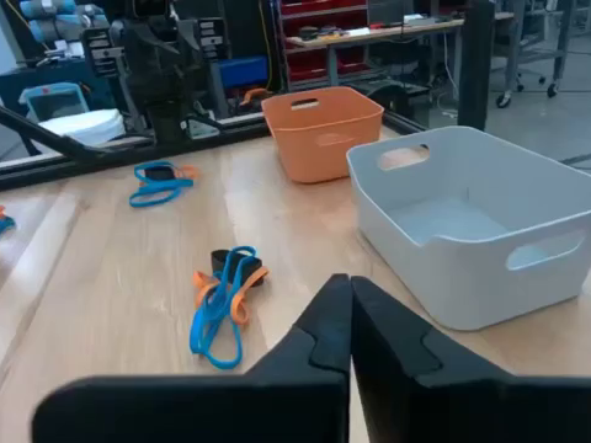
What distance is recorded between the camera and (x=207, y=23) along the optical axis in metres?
0.556

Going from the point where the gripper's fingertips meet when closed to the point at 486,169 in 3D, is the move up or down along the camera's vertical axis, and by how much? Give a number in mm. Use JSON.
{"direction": "up", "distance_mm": 70}

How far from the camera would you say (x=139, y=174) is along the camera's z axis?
0.584 meters

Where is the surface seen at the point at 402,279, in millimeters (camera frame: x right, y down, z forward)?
(88, 48, 325)

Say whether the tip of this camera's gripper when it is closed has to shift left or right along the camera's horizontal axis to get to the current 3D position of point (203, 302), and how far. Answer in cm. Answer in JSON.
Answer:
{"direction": "left", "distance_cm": 8.7}

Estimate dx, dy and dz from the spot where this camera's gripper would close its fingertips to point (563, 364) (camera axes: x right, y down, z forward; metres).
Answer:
(0.151, 0.070, 0.130)

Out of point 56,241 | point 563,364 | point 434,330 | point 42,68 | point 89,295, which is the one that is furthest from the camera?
point 42,68

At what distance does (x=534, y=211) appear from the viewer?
33.2 cm

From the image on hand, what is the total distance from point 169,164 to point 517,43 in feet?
11.738

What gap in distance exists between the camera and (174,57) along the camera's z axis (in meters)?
0.501

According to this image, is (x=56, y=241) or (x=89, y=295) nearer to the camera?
(x=89, y=295)

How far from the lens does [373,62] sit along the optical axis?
335.1 centimetres

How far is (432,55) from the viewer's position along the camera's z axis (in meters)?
3.353

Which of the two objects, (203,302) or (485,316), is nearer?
(485,316)

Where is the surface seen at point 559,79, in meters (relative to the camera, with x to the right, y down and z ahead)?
(2.411, -1.298, 3.516)

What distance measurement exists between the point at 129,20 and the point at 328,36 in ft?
9.727

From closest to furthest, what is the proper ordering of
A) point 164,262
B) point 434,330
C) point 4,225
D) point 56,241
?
point 434,330 → point 164,262 → point 56,241 → point 4,225

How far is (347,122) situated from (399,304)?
417mm

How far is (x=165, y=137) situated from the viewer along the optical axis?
69.3cm

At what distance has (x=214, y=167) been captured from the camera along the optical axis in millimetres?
630

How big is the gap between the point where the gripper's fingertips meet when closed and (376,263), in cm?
25.5

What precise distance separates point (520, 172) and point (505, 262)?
14.2 centimetres

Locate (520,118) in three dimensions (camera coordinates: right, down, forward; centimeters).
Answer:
(182.3, -83.4, 314.7)

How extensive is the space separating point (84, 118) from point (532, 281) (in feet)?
8.759

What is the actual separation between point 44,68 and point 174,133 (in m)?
2.581

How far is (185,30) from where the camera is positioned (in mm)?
516

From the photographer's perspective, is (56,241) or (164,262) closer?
(164,262)
